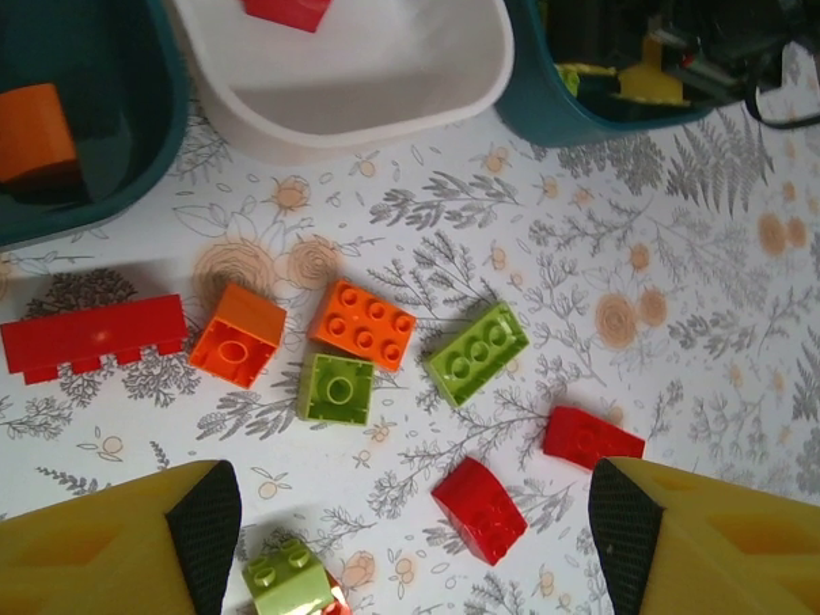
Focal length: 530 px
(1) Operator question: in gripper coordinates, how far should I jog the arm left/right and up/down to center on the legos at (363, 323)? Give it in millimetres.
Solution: 23 mm to the left and 61 mm down
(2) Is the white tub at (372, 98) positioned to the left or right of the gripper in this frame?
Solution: left
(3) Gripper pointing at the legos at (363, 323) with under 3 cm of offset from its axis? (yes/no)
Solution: no
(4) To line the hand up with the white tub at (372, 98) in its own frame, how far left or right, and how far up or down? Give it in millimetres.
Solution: 21 mm to the left and 38 mm up
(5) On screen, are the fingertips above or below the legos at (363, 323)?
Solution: below
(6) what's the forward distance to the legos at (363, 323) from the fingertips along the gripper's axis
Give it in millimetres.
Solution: 165 mm
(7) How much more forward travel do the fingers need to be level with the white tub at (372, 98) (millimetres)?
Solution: 255 mm
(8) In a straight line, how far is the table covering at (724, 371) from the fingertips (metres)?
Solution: 0.415 m
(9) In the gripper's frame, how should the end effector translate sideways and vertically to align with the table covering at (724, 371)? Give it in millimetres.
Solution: 254 mm to the right and 170 mm down
